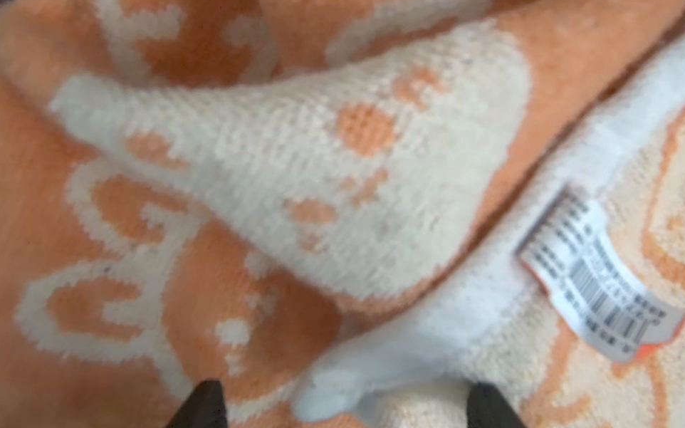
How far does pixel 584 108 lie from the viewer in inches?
3.02

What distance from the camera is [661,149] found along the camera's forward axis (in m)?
0.090

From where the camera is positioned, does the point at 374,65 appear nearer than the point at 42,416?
Yes

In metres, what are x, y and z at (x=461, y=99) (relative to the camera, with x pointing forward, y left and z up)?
(0.063, -0.016, 0.015)

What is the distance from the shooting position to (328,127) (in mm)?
62

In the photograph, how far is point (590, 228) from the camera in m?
0.084

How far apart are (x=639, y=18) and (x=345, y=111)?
4.7 cm

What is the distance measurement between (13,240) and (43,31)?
0.037 m

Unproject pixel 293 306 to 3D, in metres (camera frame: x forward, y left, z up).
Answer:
(0.107, 0.010, -0.018)

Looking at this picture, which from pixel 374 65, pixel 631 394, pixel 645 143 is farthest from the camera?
pixel 631 394

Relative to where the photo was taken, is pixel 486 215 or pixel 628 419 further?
pixel 628 419

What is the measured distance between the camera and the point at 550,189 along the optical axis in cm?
7.9

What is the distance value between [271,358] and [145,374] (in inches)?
1.02

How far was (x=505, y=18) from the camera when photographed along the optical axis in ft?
0.211

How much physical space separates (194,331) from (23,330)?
31mm

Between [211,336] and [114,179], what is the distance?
0.037 meters

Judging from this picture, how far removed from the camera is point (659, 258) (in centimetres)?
10.3

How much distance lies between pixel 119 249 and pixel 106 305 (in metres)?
0.011

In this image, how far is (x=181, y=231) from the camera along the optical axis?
100 mm

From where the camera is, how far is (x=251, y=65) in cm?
9.3

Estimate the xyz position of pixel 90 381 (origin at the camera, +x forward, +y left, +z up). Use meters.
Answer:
(0.103, 0.051, -0.030)

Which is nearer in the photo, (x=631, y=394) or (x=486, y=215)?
(x=486, y=215)

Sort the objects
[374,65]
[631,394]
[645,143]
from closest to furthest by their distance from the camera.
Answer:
[374,65], [645,143], [631,394]
